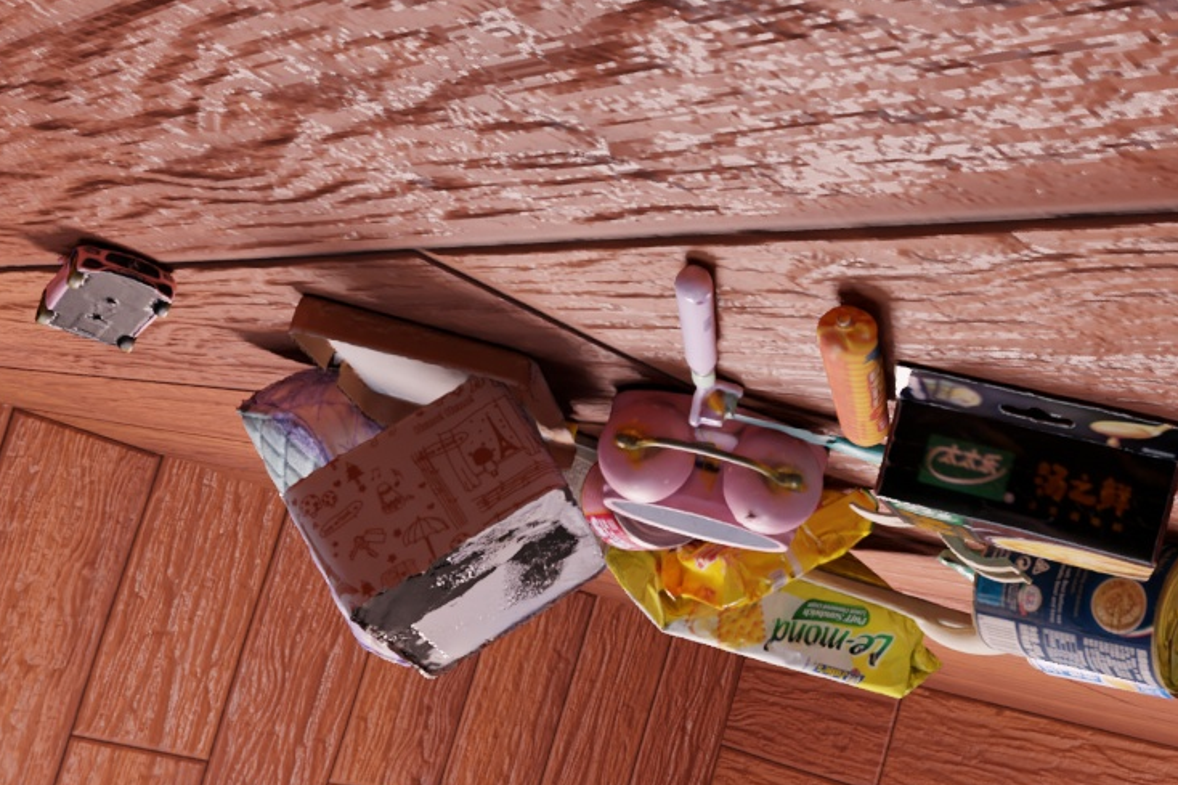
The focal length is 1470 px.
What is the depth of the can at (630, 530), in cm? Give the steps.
Endpoints: (590, 466), (687, 543)
Physical span ≈ 7.6 cm
Span in the image = √((687 − 590)² + (543 − 466)²) = 124 px
Distance from the camera = focal length × physical span ÷ span in the image = 1470 × 7.6 ÷ 124 = 90.1 cm
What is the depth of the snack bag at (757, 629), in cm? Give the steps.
Endpoints: (610, 574), (939, 663)
Physical span ≈ 24.5 cm
Span in the image = √((939 − 610)² + (663 − 574)²) = 341 px
Distance from the camera = focal length × physical span ÷ span in the image = 1470 × 24.5 ÷ 341 = 105.6 cm
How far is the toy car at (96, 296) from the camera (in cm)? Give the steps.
Endpoints: (53, 277), (167, 314)
Physical span ≈ 6.6 cm
Span in the image = √((167 − 53)² + (314 − 277)²) = 120 px
Distance from the camera = focal length × physical span ÷ span in the image = 1470 × 6.6 ÷ 120 = 80.8 cm
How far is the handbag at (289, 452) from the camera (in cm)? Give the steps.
Endpoints: (262, 390), (402, 663)
Physical span ≈ 20.5 cm
Span in the image = √((402 − 262)² + (663 − 390)²) = 307 px
Distance from the camera = focal length × physical span ÷ span in the image = 1470 × 20.5 ÷ 307 = 98.2 cm
